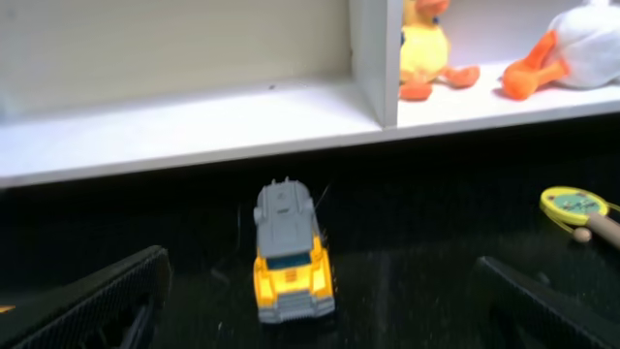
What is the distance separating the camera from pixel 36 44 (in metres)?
0.42

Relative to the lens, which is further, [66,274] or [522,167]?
[522,167]

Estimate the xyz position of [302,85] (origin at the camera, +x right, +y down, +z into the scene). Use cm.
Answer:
(0.0, -12.0, 42.2)

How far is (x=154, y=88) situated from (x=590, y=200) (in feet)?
1.77

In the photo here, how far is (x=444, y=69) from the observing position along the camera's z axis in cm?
34.4

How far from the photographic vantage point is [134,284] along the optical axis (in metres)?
0.08

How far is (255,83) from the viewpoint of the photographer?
45.4 centimetres

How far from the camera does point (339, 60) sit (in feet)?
1.49

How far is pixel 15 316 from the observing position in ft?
0.19

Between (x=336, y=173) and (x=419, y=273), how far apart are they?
176 mm

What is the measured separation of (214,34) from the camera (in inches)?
16.79

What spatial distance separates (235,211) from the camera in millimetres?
372

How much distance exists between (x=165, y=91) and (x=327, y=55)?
9.65 inches

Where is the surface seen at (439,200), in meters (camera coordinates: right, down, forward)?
(0.150, 0.027, 0.346)

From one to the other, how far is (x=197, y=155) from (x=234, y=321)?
152 millimetres

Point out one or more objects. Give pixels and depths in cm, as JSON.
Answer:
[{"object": "rattle", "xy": [579, 210], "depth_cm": 28.5}, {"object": "truck", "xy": [290, 254], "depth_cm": 22.3}]

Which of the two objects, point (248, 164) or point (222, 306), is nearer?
point (222, 306)

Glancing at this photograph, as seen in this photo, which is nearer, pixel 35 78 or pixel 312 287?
pixel 312 287
